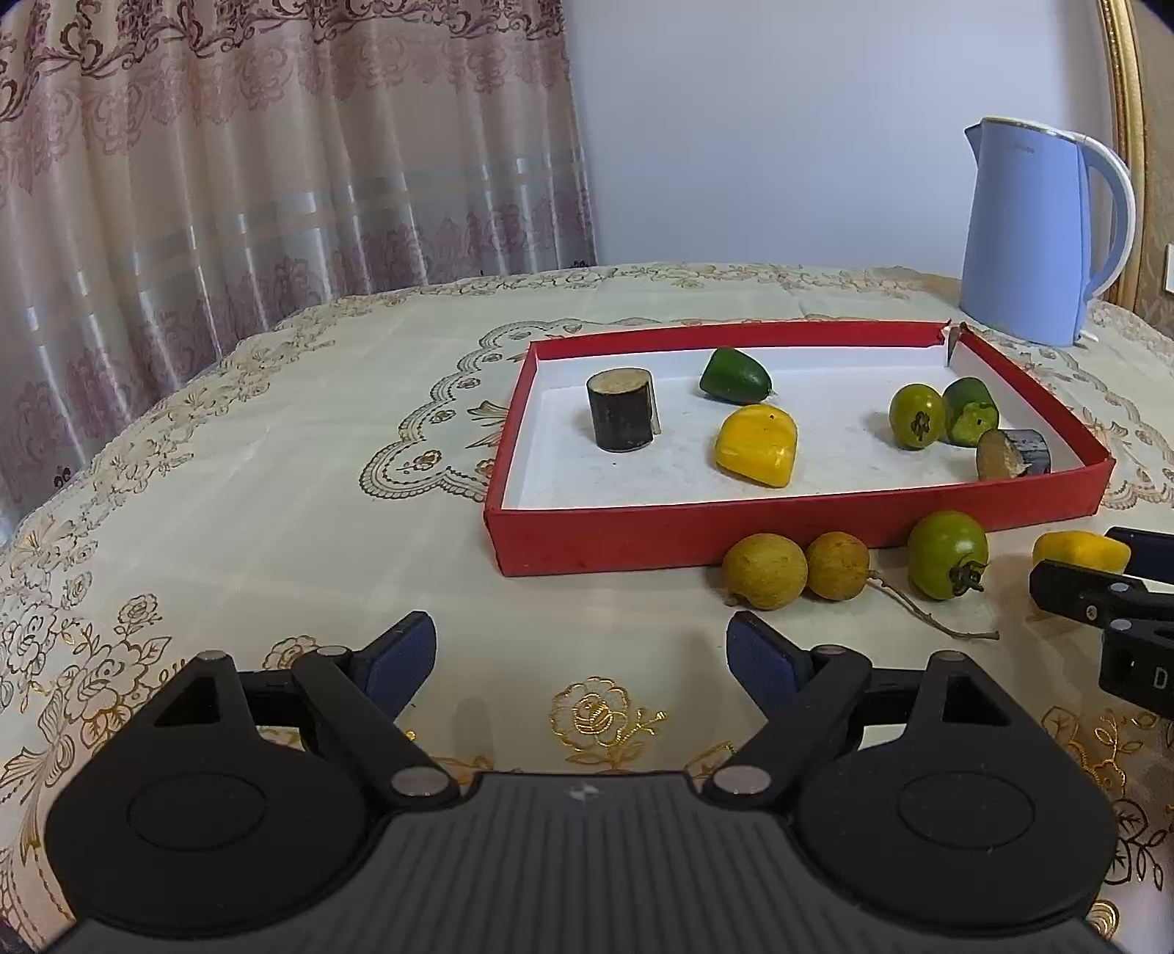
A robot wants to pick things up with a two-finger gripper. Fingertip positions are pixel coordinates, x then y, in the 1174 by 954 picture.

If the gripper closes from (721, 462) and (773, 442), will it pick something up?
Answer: No

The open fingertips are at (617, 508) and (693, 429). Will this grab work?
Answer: No

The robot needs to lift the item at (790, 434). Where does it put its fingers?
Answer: [[694, 452], [816, 464]]

